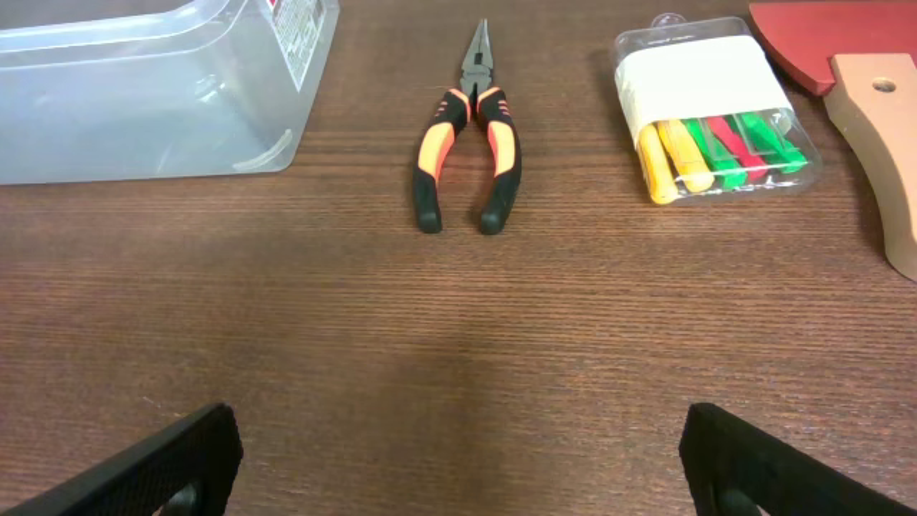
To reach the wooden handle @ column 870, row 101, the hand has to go right.
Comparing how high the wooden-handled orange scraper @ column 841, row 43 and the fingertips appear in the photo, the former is higher.
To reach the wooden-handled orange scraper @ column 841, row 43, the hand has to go right.
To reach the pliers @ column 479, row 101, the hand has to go right.
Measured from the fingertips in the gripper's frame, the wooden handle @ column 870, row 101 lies 20.0 cm right, 4.7 cm up and 16.4 cm forward.
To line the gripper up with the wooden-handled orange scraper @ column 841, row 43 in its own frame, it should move 20.7 cm right and 7.2 cm up.
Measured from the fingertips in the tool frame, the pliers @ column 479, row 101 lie 1.2 cm right, 4.3 cm up and 19.6 cm forward.
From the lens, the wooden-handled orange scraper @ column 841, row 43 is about 24.8 cm away.
